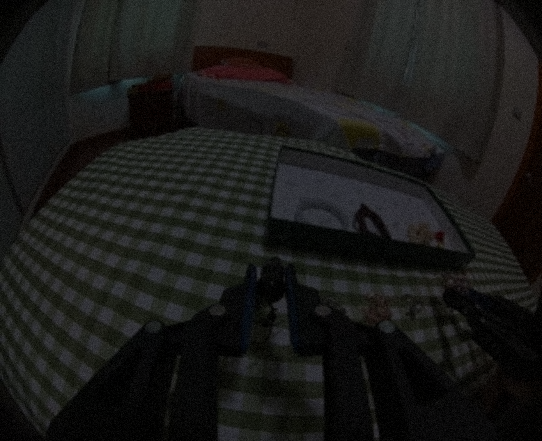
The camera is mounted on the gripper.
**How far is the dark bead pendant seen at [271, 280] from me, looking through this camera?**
11.2 cm

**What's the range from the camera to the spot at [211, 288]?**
16.8 cm

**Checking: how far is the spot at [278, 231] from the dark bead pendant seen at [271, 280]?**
9.6 cm

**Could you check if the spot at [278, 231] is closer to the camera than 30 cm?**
Yes

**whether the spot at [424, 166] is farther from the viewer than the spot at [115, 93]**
No

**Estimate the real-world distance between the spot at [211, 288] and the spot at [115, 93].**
239.5 cm

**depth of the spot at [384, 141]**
68.6 cm

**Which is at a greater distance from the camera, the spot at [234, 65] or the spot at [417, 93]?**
The spot at [234, 65]

